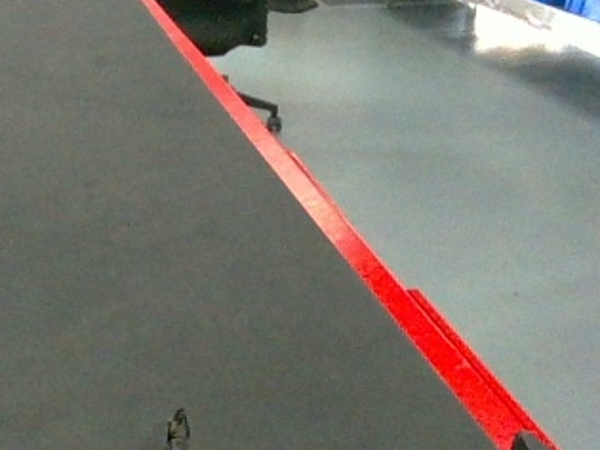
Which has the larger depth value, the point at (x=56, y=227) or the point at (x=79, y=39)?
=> The point at (x=79, y=39).
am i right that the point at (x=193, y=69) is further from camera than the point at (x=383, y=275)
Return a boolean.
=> True
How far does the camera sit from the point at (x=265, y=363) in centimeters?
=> 53.3 cm.
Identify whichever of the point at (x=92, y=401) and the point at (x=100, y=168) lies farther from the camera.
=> The point at (x=100, y=168).
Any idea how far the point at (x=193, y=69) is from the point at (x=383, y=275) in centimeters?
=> 52.5 cm.
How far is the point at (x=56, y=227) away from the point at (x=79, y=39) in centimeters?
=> 55.9 cm.
